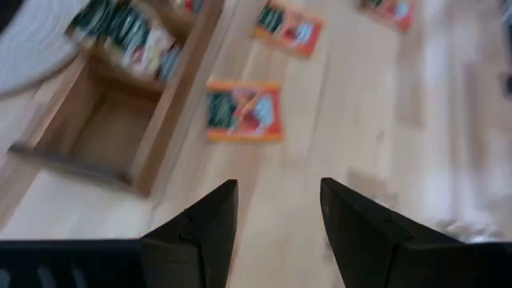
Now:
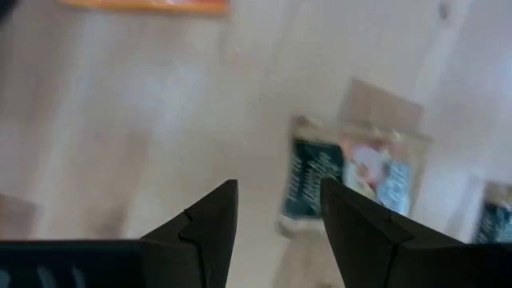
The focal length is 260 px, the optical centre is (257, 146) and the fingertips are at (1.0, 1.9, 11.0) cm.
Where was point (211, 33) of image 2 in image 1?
[276, 151]
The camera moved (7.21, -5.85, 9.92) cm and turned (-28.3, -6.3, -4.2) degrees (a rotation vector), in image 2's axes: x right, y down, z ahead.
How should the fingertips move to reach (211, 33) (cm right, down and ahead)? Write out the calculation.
In image 1: (276, 151)
Lens distortion: small
Corrected for the turn = (276, 151) rotated by (28.3, 6.3, 4.2) degrees = (315, 14)
Disparity in x = 315 - 211 = 104 px
Pixels from centre = 315 - 257 = 58 px
Depth = (focal length * move right - pixels from centre * move ahead) / disparity = (260 * 7.21 - 58 * 9.92) / 104 = (1874.6 - 575.36) / 104 = 1299.24 / 104 = 12.5 cm
Right of the camera = (x - centre x) * depth / focal length = (211 - 257) * 12.5 / 260 = -2.2 cm
Down from the camera = (y - centre y) * depth / focal length = (33 - 146) * 12.5 / 260 = -5.4 cm
Offset = (right, down, depth) - fingertips = (-2.2, -5.4, 12.5) - (1.0, 1.9, 11.0) = (-3.2, -7.3, 1.5) cm
Is that point where the fingertips would close? no
